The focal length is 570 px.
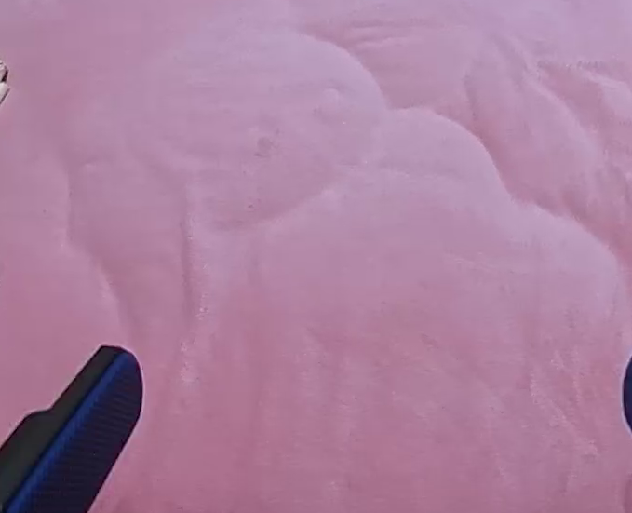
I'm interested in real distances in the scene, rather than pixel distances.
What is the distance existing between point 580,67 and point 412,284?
0.29 meters

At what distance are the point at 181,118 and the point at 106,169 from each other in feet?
0.34

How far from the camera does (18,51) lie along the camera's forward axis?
786 millimetres

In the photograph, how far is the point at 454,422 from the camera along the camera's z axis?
1.334 feet

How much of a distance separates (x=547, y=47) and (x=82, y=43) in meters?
0.63

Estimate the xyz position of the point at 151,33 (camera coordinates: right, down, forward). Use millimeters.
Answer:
(-230, -292, 708)

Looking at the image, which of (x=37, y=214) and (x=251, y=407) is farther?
(x=37, y=214)

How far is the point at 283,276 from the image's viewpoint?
1.622 feet

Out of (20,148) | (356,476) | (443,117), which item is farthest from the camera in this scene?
(20,148)

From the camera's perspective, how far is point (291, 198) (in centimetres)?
53.1

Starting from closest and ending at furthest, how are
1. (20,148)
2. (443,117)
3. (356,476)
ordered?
(356,476) → (443,117) → (20,148)

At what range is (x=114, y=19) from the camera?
29.62 inches

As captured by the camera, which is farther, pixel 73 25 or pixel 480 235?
pixel 73 25

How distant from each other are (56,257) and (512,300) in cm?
45.6

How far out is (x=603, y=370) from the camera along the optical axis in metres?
0.39

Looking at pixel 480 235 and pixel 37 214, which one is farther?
pixel 37 214

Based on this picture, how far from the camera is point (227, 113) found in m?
0.60

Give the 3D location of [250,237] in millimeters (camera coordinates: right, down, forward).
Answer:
(-59, -16, 520)

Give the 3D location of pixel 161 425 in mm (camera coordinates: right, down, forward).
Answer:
(-134, 146, 464)

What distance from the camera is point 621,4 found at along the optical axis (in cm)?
54.0

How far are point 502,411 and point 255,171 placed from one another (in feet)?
1.05

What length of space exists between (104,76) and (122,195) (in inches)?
8.24

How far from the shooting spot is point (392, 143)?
53.2 cm
